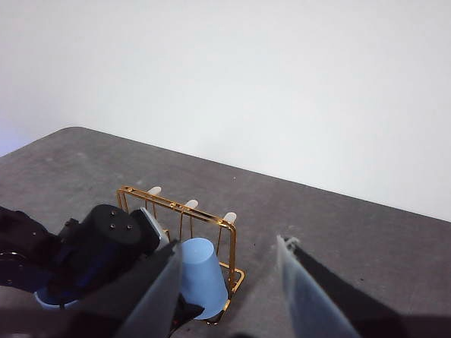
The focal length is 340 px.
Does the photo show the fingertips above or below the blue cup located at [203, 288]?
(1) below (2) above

2

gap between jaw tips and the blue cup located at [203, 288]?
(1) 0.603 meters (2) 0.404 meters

2

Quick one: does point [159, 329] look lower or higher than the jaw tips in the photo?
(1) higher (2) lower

2

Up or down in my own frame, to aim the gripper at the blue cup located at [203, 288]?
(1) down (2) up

1

